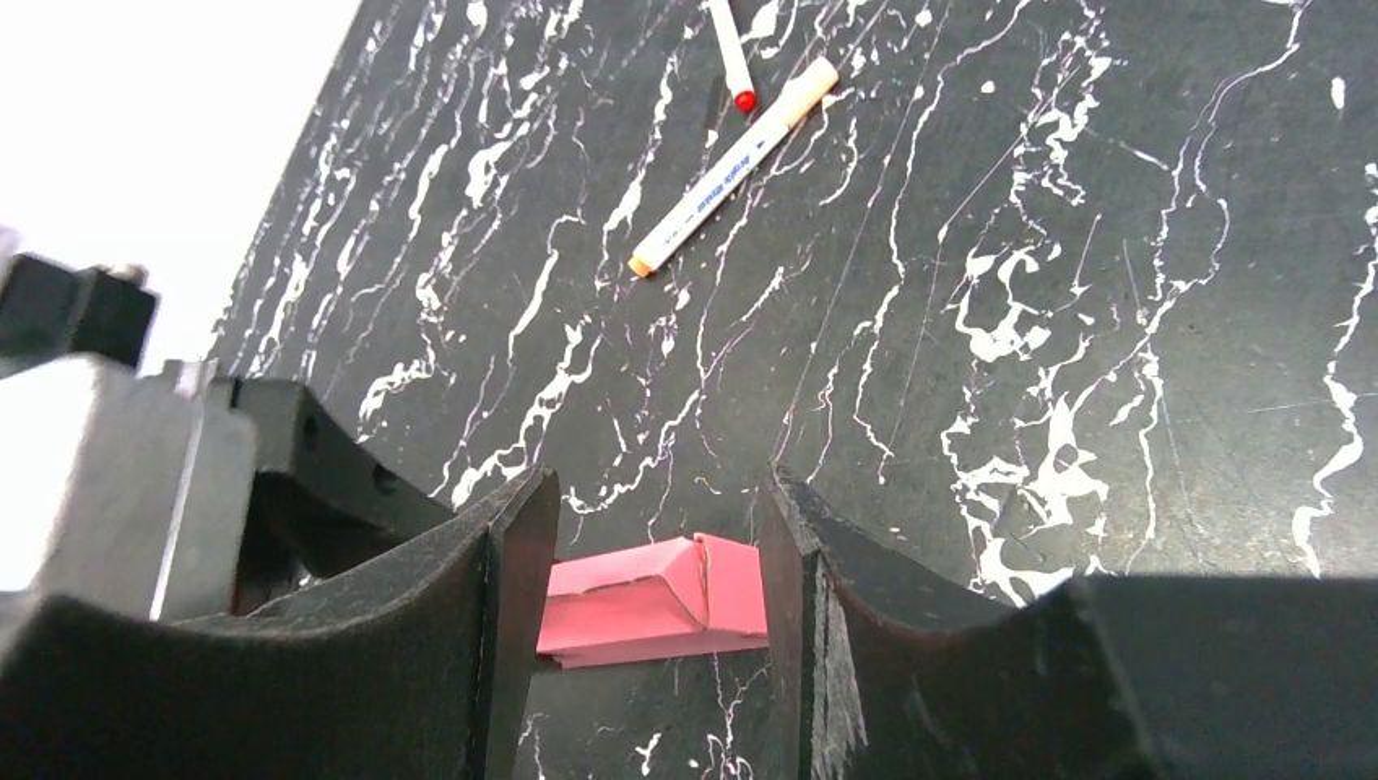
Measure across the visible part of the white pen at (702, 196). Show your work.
Real size ≈ 12.1 cm
Opposite edges: (633, 269), (829, 65)
Size in pixels = √((829 - 633)² + (269 - 65)²) = 283 px
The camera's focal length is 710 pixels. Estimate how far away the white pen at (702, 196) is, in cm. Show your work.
Depth = focal length · real size / size in pixels = 710 · 12.1 / 283 = 30.4 cm
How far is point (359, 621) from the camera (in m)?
0.066
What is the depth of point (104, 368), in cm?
8.2
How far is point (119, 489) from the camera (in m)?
0.079
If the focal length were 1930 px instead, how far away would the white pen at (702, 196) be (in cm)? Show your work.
Depth = focal length · real size / size in pixels = 1930 · 12.1 / 283 = 82.5 cm
